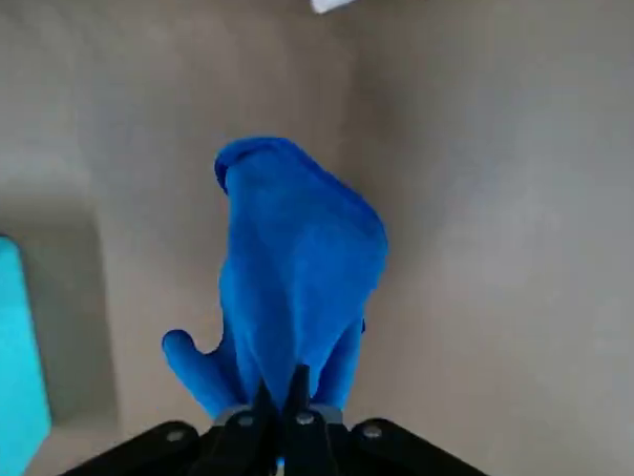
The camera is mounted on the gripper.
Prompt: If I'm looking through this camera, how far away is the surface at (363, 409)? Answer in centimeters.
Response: about 42.2 cm

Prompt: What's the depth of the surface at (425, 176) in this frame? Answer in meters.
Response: about 0.338 m

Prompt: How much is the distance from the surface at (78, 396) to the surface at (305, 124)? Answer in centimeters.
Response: about 36.0 cm

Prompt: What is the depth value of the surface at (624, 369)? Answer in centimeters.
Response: about 41.0 cm

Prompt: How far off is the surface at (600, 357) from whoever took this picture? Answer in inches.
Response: about 15.9 in

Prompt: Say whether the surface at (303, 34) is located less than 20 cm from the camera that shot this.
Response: no

